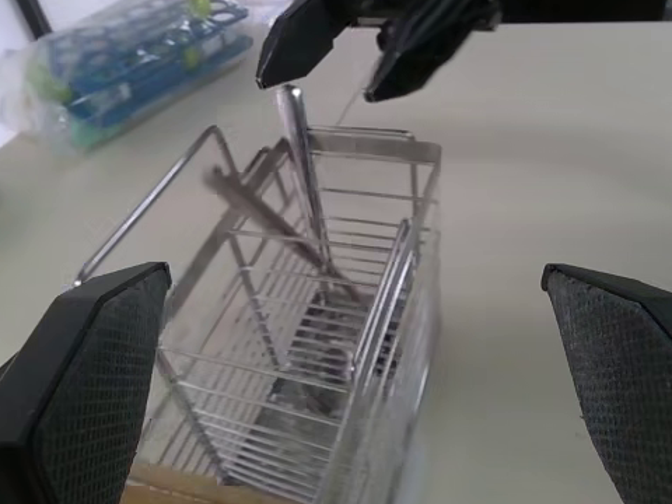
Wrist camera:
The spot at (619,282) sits 9 centimetres from the camera.
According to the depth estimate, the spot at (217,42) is 66 centimetres from the camera.
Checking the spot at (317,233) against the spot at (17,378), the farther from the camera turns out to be the spot at (317,233).
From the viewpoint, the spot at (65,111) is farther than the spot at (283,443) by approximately 27 centimetres.
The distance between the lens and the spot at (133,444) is 8 centimetres.
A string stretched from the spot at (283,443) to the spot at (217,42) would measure 52 centimetres.
